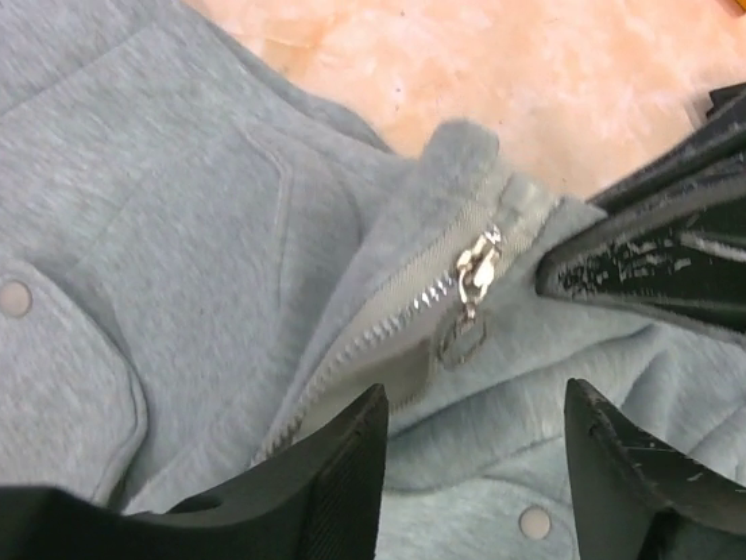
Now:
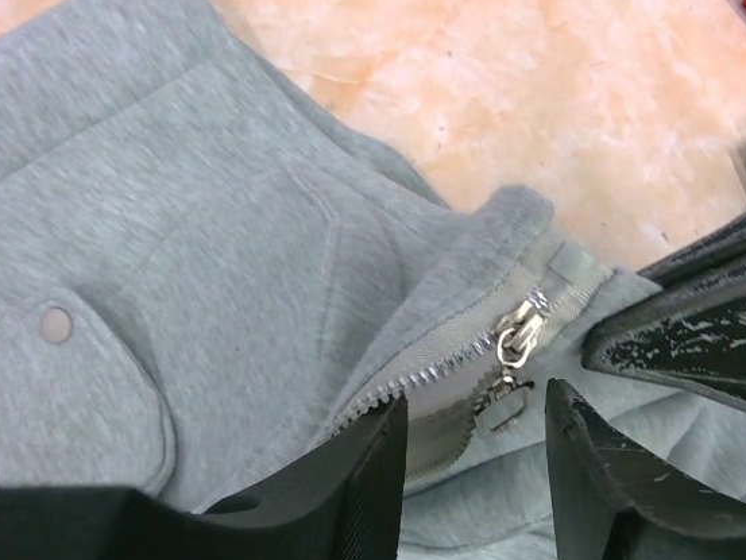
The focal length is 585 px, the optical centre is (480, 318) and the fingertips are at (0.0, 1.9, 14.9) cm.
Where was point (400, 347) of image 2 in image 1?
[365, 296]
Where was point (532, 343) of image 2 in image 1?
[490, 277]
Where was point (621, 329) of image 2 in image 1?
[570, 255]
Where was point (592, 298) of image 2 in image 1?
[543, 228]
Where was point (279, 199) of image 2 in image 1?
[234, 159]
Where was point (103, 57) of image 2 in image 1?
[41, 22]
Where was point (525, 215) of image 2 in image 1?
[472, 151]
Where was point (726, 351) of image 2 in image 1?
[671, 273]
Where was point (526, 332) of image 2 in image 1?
[484, 268]
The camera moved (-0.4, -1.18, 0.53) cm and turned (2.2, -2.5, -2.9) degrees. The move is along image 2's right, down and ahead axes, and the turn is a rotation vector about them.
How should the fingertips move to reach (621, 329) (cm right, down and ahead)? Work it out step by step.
In image 1: (570, 255)
Lens distortion: small
Corrected for the turn = (570, 255) rotated by (-2.2, 2.5, 2.9) degrees = (599, 283)
Parallax in y = 283 − 329 = -46 px
Pixels from centre = 283 − 318 = -35 px
Depth = (focal length × move down − pixels from centre × move ahead) ÷ parallax = (585 × (-1.18) − (-35) × 0.53) ÷ (-46) = (-690.3 − (-18.55)) ÷ (-46) = -671.75 ÷ (-46) = 14.6 cm
Right of the camera = (x − centre x) × depth ÷ focal length = (621 − 480) × 14.6 ÷ 585 = 3.5 cm
Down from the camera = (y − centre y) × depth ÷ focal length = (329 − 318) × 14.6 ÷ 585 = 0.3 cm
From the fingertips = (right, down, depth) − fingertips = (3.5, 0.3, 14.6) − (0.0, 1.9, 14.9) = (3.5, -1.6, -0.3) cm
Would the fingertips close on that exact spot? maybe
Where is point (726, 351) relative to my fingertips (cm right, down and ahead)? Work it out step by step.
In image 1: (671, 273)
Lens distortion: small
Corrected for the turn = (671, 273) rotated by (-2.2, 2.5, 2.9) degrees = (701, 306)
Parallax in y = 306 − 351 = -45 px
Pixels from centre = 306 − 318 = -12 px
Depth = (focal length × move down − pixels from centre × move ahead) ÷ parallax = (585 × (-1.18) − (-12) × 0.53) ÷ (-45) = (-690.3 − (-6.36)) ÷ (-45) = -683.94 ÷ (-45) = 15.2 cm
Right of the camera = (x − centre x) × depth ÷ focal length = (726 − 480) × 15.2 ÷ 585 = 6.4 cm
Down from the camera = (y − centre y) × depth ÷ focal length = (351 − 318) × 15.2 ÷ 585 = 0.9 cm
From the fingertips = (right, down, depth) − fingertips = (6.4, 0.9, 15.2) − (0.0, 1.9, 14.9) = (6.4, -1.0, 0.3) cm
Would the fingertips close on that exact spot? no
